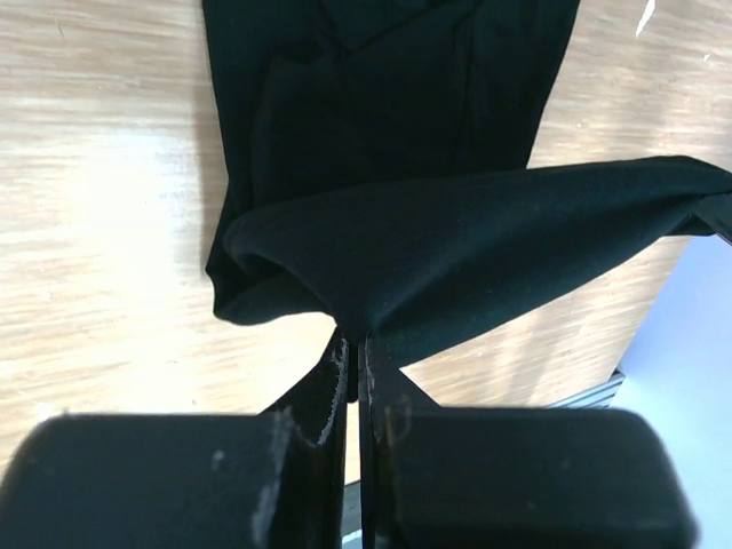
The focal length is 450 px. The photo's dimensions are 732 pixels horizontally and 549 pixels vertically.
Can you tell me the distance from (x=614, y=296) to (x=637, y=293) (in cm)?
5.8

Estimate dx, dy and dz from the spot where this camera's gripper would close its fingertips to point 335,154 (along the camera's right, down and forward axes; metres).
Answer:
(-0.016, -0.095, 0.133)

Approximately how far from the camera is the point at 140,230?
0.853ft

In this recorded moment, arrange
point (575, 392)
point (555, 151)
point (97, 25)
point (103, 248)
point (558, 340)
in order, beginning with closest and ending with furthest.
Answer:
1. point (97, 25)
2. point (103, 248)
3. point (555, 151)
4. point (558, 340)
5. point (575, 392)

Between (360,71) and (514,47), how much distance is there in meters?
0.12

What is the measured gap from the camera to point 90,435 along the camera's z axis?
0.03 m

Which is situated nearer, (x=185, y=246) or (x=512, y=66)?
(x=185, y=246)

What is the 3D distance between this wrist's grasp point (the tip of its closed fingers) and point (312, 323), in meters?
0.22

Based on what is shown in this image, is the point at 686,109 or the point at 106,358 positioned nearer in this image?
the point at 106,358

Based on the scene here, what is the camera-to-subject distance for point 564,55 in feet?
1.08

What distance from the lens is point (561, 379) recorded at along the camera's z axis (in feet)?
2.18

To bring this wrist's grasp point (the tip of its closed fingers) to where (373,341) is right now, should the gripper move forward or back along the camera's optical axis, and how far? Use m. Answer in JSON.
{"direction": "back", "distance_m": 0.025}

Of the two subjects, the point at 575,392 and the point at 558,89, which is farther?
the point at 575,392

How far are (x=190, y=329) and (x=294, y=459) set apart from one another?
0.30 metres

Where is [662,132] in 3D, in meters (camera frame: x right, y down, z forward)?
(0.303, -0.149, 0.455)

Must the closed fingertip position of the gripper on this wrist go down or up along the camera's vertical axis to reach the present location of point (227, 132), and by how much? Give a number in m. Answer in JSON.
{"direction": "up", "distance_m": 0.100}

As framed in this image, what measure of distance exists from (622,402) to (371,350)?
85.2 centimetres

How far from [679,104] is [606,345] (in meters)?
0.37

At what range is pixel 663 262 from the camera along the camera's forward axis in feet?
2.04

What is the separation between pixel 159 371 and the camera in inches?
12.53

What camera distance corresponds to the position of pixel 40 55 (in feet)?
0.65

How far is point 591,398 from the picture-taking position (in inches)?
30.27

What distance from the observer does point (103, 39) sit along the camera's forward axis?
8.11 inches

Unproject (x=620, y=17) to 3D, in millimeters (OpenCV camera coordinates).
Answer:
(198, -203, 347)

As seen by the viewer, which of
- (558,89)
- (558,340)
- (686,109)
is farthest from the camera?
(558,340)

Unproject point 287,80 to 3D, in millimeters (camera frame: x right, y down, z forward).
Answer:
(-44, -109, 247)

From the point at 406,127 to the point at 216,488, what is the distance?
296mm
